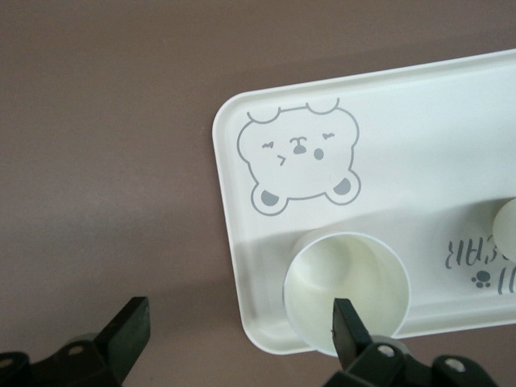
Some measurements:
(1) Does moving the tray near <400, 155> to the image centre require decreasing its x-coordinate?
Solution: yes
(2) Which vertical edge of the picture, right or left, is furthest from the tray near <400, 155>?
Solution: left
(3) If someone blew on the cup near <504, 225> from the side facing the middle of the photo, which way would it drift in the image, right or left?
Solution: right
